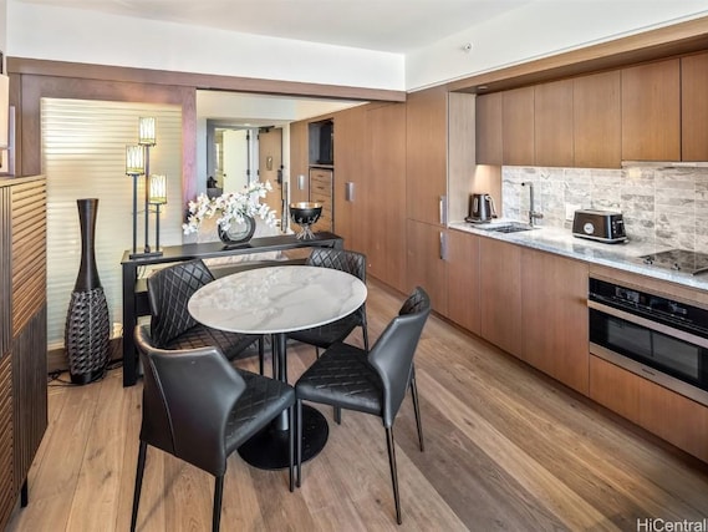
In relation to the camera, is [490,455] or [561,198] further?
[561,198]

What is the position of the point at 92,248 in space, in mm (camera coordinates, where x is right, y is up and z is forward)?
(-1730, 116, 3016)

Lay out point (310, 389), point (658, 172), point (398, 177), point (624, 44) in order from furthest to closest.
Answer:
1. point (398, 177)
2. point (658, 172)
3. point (624, 44)
4. point (310, 389)

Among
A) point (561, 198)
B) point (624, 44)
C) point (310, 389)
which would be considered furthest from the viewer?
point (561, 198)

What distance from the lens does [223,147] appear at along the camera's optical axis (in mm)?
9031

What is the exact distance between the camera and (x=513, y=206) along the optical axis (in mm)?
4128

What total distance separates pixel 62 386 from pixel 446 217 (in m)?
3.17

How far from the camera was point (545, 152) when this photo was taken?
338cm

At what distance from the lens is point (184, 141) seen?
3494 mm

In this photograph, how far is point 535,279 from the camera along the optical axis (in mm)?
3120

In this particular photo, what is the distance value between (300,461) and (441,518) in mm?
656

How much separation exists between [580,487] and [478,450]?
47 cm

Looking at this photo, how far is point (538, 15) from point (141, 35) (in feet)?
8.88

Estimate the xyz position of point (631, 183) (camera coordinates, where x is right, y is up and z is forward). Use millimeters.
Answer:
(1846, 548, 3138)

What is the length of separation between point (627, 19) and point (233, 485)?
3.04 metres

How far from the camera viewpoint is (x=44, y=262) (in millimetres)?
2060

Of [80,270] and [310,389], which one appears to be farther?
[80,270]

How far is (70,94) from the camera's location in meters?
3.12

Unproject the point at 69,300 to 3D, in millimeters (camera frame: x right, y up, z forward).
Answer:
(-2036, -248, 3252)

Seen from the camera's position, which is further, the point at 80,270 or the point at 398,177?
the point at 398,177

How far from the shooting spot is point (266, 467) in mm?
2206

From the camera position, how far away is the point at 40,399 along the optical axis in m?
1.99

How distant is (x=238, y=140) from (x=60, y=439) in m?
7.29
